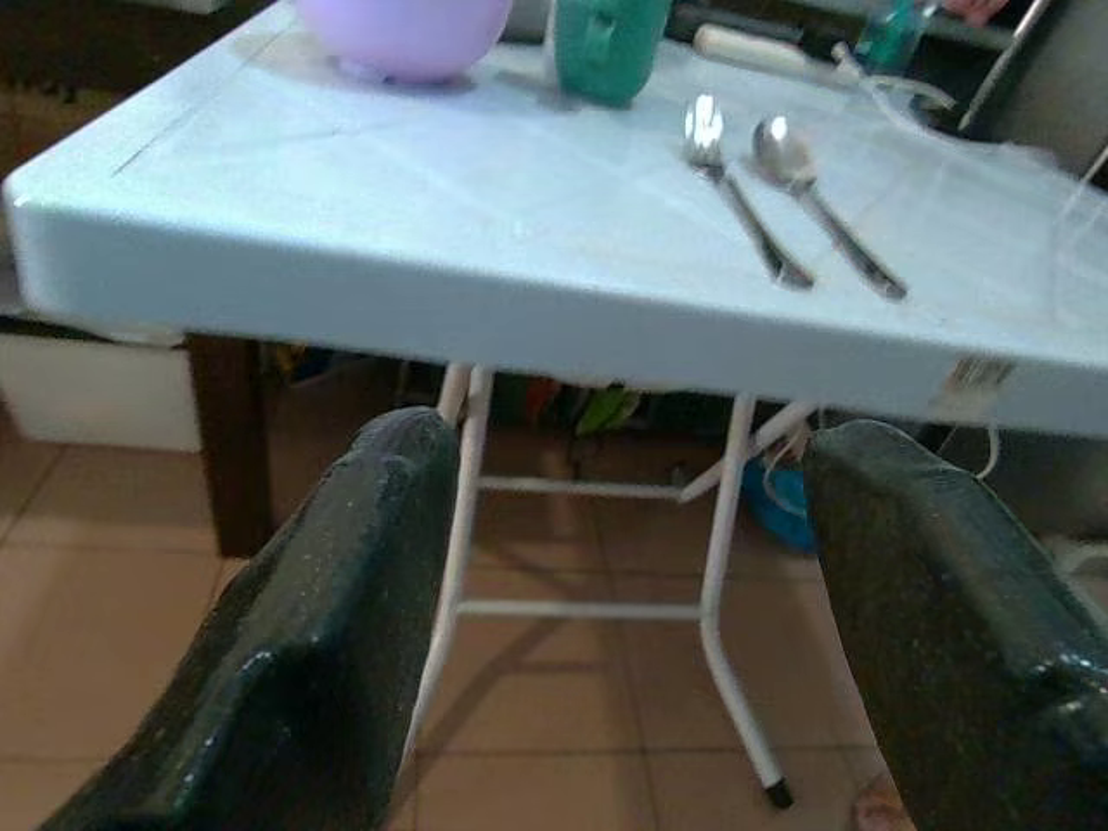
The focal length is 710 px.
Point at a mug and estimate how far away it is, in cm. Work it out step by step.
Position in the image: (606, 38)
Endpoints: (553, 52), (655, 52)
Apparent size = 655 - 553 = 102 px
Real size: about 6.8 cm
Depth = focal length * real size / apparent size = 710 * 6.8 / 102 = 47.3 cm
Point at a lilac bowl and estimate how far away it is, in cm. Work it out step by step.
Position in the image: (418, 42)
Endpoints: (321, 41), (494, 41)
Apparent size = 494 - 321 = 173 px
Real size: about 10.2 cm
Depth = focal length * real size / apparent size = 710 * 10.2 / 173 = 41.9 cm
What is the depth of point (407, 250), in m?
0.252
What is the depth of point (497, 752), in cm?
85.7
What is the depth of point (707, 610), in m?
0.907
